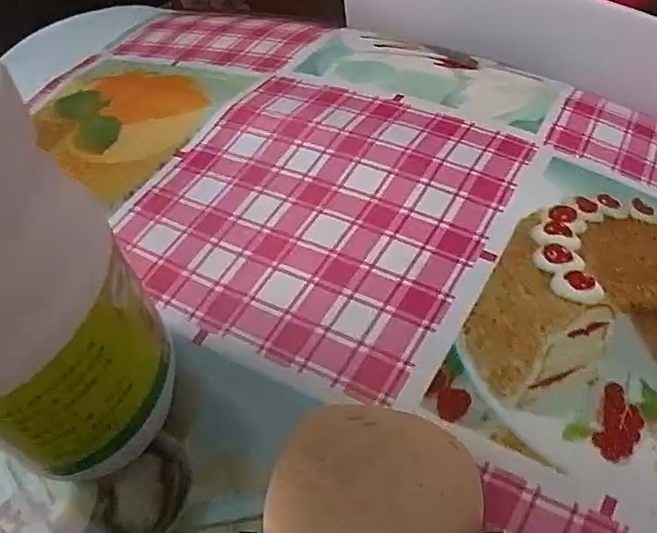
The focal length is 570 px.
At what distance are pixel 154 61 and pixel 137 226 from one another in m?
0.131

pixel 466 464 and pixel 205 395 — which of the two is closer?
pixel 466 464

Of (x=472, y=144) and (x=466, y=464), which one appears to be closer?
(x=466, y=464)

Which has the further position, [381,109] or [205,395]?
[381,109]

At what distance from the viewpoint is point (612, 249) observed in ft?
0.549

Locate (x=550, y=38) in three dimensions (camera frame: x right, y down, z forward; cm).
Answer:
(11.2, -12.7, 26.7)

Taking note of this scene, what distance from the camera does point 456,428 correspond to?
0.443ft

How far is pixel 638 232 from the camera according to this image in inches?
6.71

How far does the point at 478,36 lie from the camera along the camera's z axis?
29.2cm

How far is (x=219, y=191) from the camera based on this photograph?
205 millimetres

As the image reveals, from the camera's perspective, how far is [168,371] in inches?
5.59

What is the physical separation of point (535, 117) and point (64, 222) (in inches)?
7.15

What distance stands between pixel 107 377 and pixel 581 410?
0.117 metres

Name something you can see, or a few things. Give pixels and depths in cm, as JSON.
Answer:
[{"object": "white board", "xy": [630, 55], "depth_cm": 24.5}, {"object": "green label", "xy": [86, 386], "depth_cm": 11.1}]

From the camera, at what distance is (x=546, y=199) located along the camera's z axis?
183 millimetres

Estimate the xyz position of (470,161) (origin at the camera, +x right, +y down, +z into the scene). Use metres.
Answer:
(0.050, -0.039, 0.199)

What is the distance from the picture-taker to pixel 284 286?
0.173 metres

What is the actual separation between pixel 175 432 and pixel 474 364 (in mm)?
84
